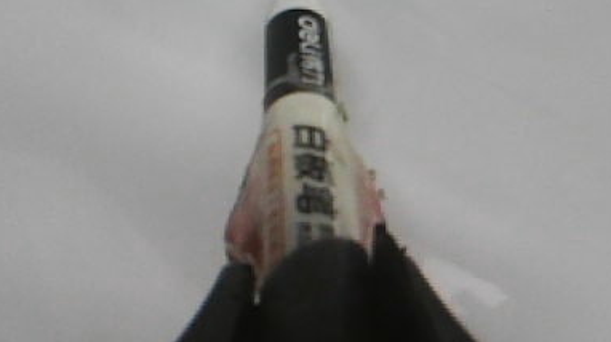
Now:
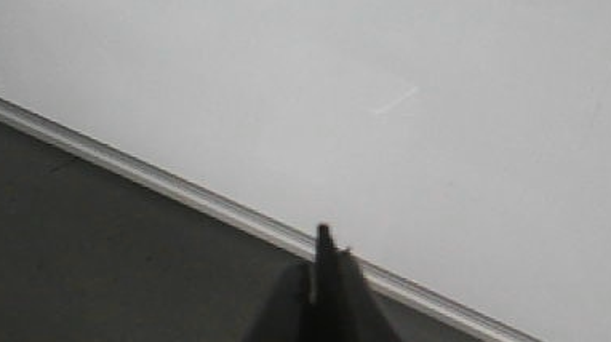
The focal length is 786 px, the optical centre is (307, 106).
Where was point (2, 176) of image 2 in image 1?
hidden
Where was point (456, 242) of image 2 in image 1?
out of view
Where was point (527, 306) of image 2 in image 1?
out of view
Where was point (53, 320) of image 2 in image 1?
out of view
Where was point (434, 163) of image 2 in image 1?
out of view
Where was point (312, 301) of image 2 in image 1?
on the gripper
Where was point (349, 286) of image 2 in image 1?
on the gripper
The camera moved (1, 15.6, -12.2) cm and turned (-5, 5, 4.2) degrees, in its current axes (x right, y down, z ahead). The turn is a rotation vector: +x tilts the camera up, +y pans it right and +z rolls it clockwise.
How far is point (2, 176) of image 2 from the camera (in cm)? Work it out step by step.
In image 1: hidden, so can't triangulate
Estimated depth ≈ 124.9 cm
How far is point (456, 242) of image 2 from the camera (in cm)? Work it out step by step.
In image 1: out of view, so can't triangulate
Estimated depth ≈ 45.1 cm
